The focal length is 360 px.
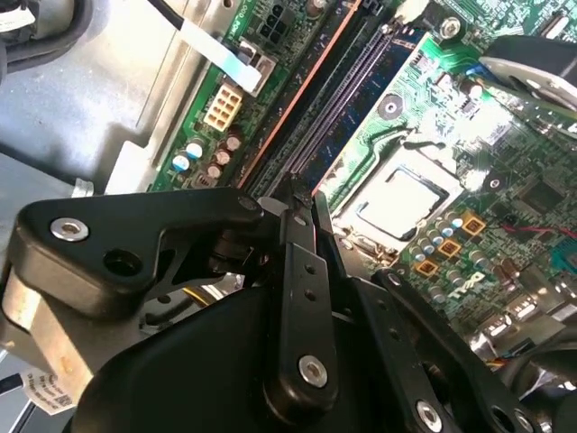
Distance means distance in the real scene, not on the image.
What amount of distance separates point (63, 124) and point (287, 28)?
0.131m

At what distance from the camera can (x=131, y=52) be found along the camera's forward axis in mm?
171

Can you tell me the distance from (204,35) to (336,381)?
13.1 cm

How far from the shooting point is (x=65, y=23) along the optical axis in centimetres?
16.0

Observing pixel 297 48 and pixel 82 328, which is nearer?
pixel 82 328

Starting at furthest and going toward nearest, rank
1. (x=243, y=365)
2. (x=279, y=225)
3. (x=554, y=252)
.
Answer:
(x=554, y=252) → (x=279, y=225) → (x=243, y=365)

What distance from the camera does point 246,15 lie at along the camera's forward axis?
148 mm

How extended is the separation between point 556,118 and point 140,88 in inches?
7.05

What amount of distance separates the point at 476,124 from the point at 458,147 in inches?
0.54

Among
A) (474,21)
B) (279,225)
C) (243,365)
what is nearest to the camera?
(243,365)

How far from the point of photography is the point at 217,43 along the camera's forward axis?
139mm

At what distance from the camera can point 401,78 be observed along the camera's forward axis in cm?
16.2

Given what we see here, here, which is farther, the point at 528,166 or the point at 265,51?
the point at 528,166

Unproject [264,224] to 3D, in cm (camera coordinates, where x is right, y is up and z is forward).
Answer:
(-0.7, -0.3, 11.2)

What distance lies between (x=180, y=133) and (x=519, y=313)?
0.796 feet

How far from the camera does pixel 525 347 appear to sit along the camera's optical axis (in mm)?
201

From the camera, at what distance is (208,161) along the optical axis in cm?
17.7

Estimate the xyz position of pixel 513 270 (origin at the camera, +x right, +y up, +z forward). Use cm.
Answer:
(14.5, -3.5, 22.6)

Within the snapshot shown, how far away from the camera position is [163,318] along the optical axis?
0.860ft

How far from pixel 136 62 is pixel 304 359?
0.167m

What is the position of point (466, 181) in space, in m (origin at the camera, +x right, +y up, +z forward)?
(0.097, 0.018, 0.191)

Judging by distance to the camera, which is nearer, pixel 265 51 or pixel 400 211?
pixel 265 51

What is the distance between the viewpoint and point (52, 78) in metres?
0.177
